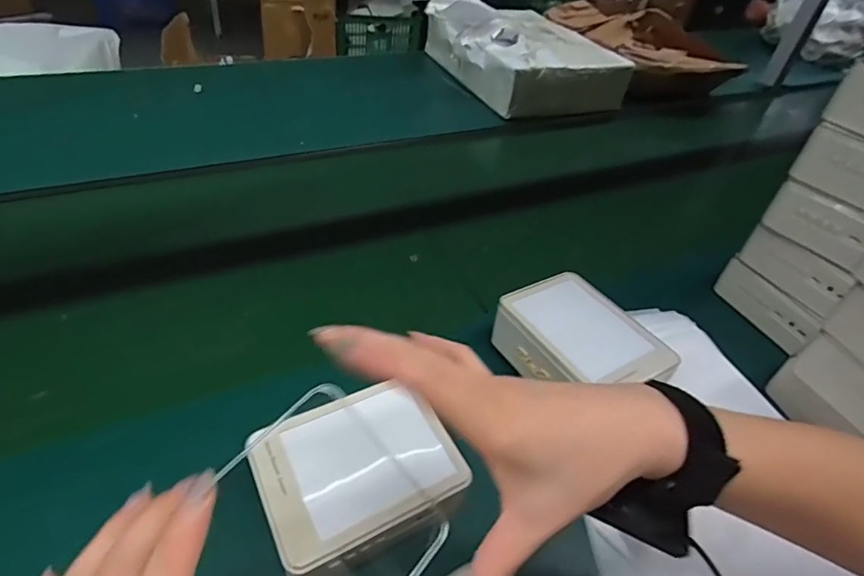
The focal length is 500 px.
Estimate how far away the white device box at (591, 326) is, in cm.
47.8
